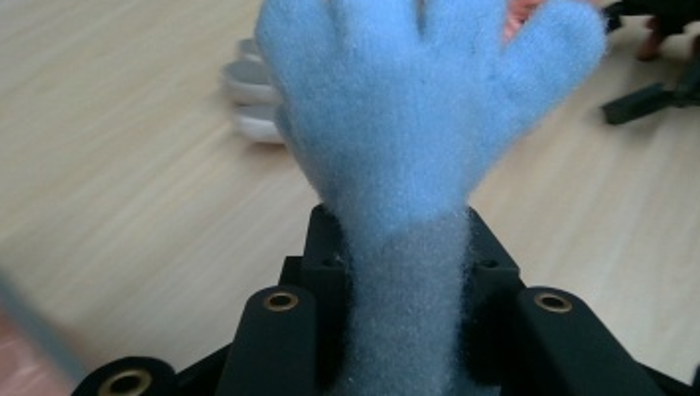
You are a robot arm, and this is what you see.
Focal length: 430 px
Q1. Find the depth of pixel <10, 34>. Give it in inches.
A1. About 13.0 in

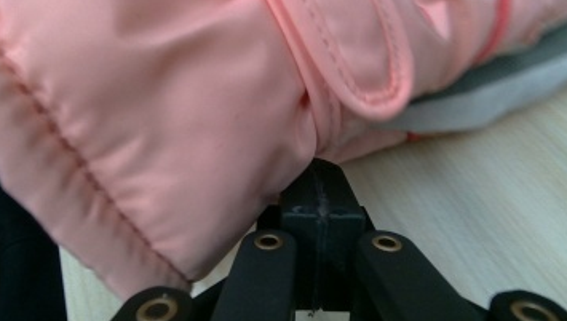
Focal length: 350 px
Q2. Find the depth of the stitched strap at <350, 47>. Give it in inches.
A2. About 3.0 in

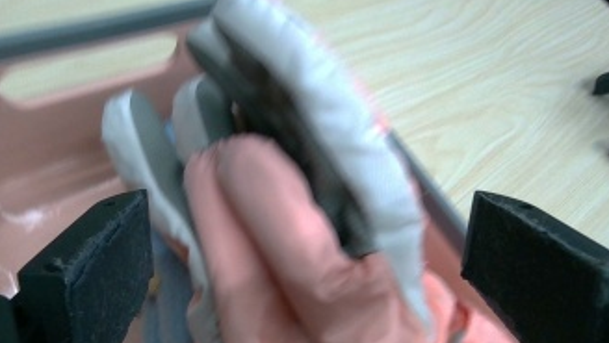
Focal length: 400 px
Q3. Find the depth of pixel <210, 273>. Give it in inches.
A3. About 5.0 in

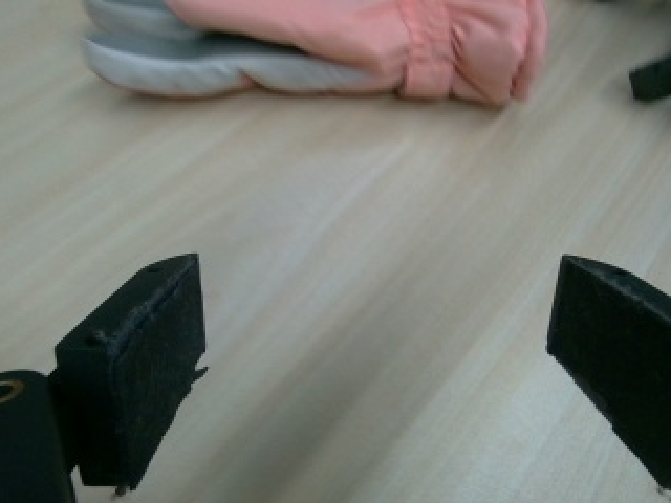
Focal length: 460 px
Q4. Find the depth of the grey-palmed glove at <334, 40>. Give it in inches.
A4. About 7.4 in

